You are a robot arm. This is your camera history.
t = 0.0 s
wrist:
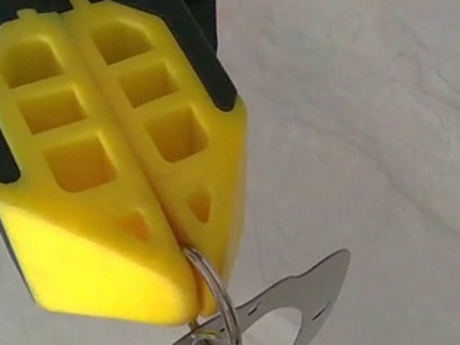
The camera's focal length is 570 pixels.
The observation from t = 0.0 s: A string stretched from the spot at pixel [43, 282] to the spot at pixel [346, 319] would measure 32 centimeters.
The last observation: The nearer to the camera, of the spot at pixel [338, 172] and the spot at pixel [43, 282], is the spot at pixel [43, 282].
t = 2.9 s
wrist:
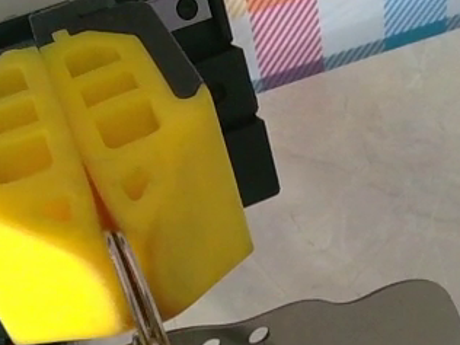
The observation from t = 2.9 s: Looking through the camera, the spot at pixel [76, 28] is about 12 centimeters away.
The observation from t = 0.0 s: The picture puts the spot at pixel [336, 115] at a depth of 53 centimeters.
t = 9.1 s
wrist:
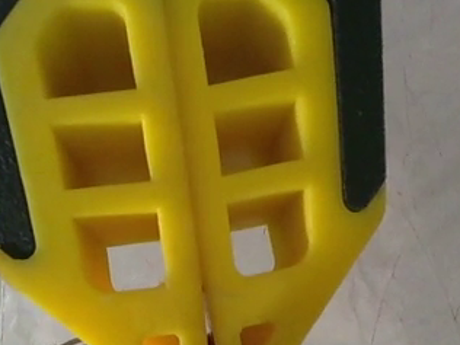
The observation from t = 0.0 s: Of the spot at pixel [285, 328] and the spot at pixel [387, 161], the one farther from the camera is the spot at pixel [387, 161].
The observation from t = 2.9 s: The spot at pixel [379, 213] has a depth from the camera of 51 centimeters.
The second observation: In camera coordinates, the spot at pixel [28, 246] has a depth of 8 centimeters.
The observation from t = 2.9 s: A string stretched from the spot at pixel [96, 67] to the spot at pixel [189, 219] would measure 4 centimeters.
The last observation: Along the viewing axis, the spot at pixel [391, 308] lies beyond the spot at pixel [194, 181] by 24 centimeters.
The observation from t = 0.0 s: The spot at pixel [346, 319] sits 39 centimeters from the camera.
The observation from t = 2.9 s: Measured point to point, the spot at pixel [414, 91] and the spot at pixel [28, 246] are 62 centimeters apart.
